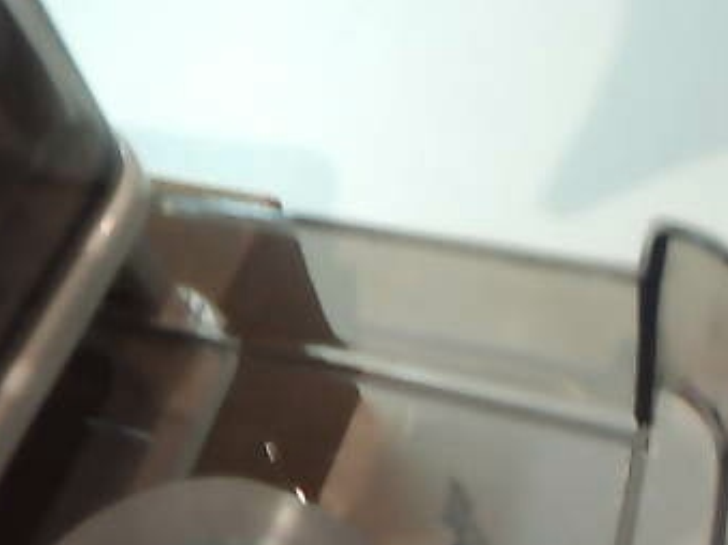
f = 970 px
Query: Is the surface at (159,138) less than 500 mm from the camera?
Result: yep
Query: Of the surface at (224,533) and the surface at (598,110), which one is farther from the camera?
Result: the surface at (598,110)
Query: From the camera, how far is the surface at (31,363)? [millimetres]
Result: 139 mm
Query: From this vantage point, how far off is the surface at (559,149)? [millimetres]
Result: 327 mm
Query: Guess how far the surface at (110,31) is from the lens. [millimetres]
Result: 422 mm
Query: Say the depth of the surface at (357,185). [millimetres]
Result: 337 mm
